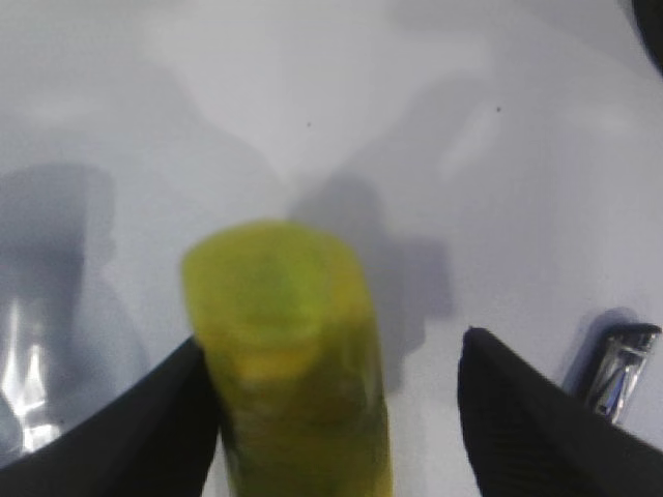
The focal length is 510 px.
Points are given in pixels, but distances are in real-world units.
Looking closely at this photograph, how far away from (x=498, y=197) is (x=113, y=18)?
0.390 feet

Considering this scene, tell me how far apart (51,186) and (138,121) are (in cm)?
2.9

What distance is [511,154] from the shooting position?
150mm

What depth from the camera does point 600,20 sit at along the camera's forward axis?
6.03 inches

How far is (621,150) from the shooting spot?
15.3 centimetres

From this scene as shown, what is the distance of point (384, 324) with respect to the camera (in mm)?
145

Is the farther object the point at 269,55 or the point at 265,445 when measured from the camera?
the point at 269,55

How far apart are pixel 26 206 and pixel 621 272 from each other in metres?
0.169

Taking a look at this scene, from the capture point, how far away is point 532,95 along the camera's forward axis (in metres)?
0.151

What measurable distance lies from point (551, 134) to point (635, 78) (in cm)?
3.1

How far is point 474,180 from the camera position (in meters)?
0.149

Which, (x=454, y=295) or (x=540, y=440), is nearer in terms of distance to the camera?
(x=540, y=440)

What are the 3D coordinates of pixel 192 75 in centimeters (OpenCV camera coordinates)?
(-3.9, -4.3, 14.2)

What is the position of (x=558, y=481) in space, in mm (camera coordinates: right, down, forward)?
(32, 35, 72)

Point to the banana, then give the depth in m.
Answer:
(290, 352), 0.102 m

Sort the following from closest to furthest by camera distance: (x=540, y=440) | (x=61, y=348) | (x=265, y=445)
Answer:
(x=540, y=440) < (x=265, y=445) < (x=61, y=348)

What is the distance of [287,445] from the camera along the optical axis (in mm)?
103

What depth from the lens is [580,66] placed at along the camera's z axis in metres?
0.152
